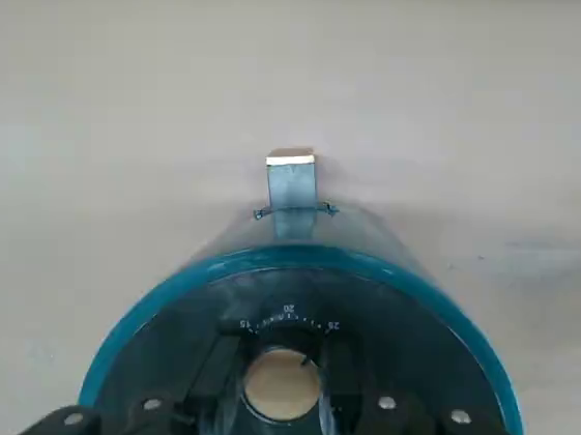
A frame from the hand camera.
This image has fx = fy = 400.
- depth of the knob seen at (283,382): 15 cm.
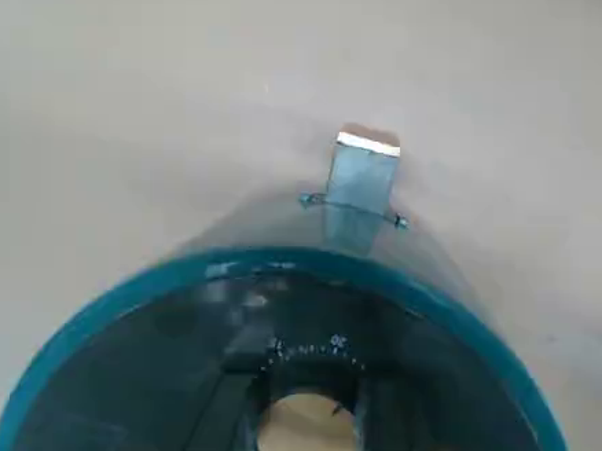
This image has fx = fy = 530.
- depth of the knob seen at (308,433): 15 cm.
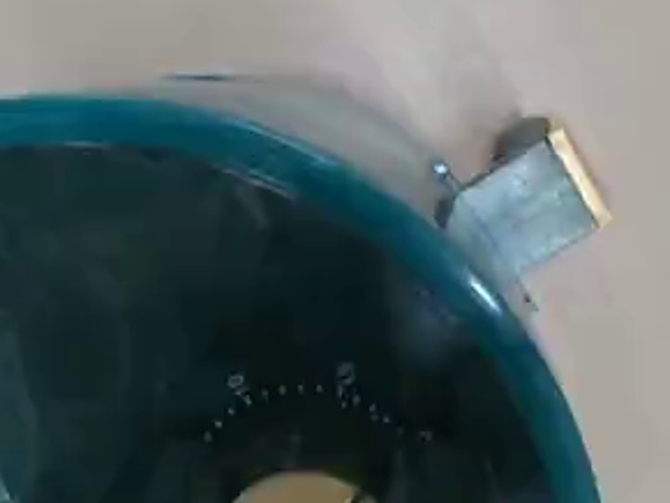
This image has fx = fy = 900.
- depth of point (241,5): 42 cm.
